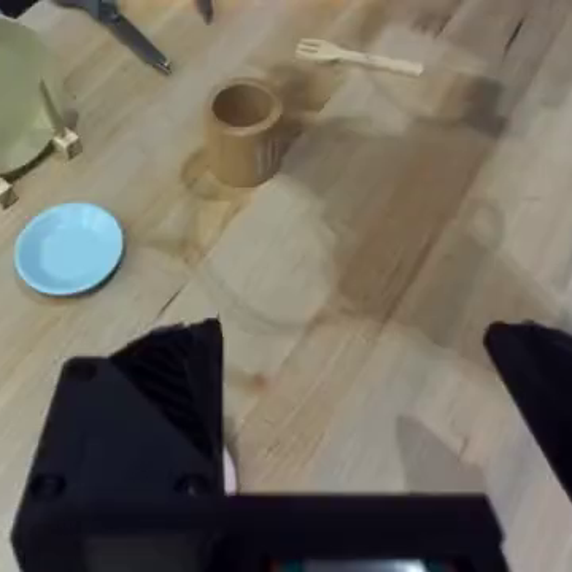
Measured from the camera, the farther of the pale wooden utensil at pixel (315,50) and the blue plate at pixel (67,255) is the pale wooden utensil.
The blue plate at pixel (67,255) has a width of 77 millimeters.
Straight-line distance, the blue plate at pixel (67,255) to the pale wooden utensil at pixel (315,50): 295 millimeters.
